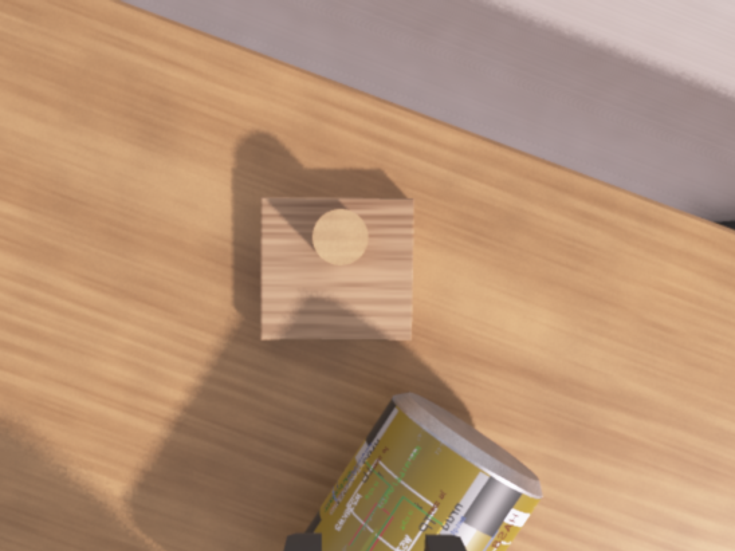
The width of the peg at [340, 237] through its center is 2.1 cm.
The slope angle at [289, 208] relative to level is 0 deg.
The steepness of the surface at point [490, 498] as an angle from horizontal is 13 deg.
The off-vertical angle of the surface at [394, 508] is 59 deg.
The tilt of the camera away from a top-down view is 4 deg.
